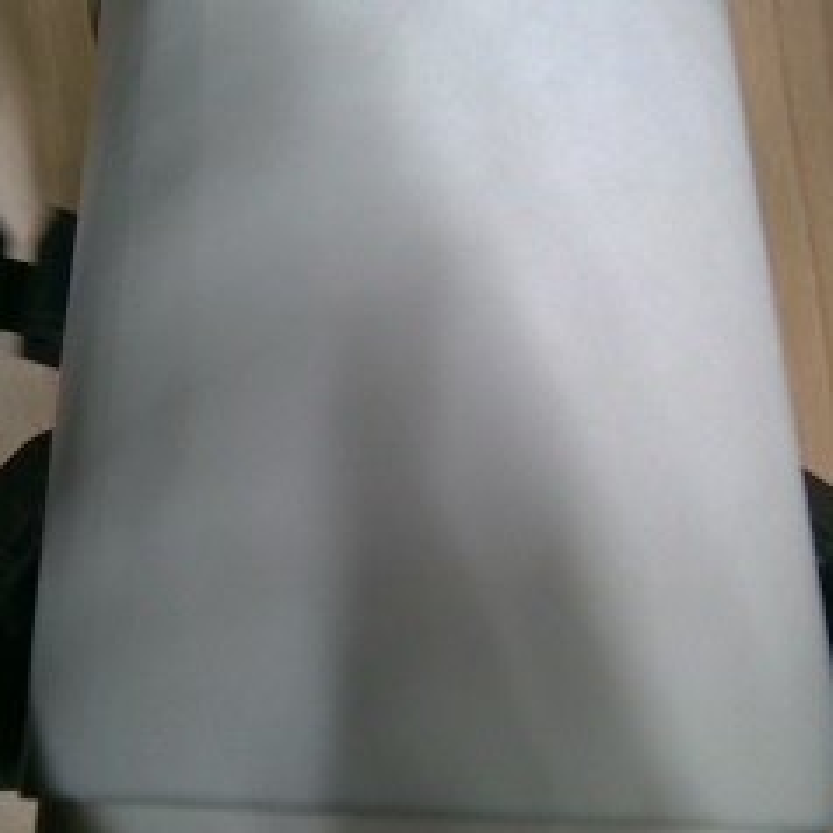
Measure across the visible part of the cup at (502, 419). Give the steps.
True span ≈ 6.3 cm
Edges: (61, 419), (792, 419)
Span in pixels = 792 - 61 = 731 px
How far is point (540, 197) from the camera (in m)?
0.06
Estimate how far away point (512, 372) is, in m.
0.06
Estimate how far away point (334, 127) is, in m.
0.06
